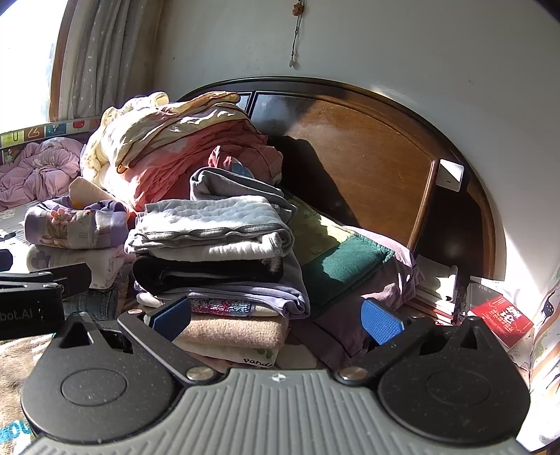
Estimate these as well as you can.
Query: What distance separates the surface at (293, 19) from the camera in cm? Digits only.
Result: 82
Query: Give me the range from the camera to the surface at (217, 68). (Unit: cm) Digits only.
Result: 113
Query: In terms of distance to the camera, which is greater: the surface at (305, 165) or the surface at (359, 429)?
Result: surface at (305, 165)
Query: What distance separates the surface at (435, 154) from the camera in cm? Digits only.
Result: 63
Query: What's the depth to the surface at (334, 197) in cm? Digits only.
Result: 79
Query: Say the depth of the surface at (194, 60). (Unit: cm) Digits only.
Result: 121
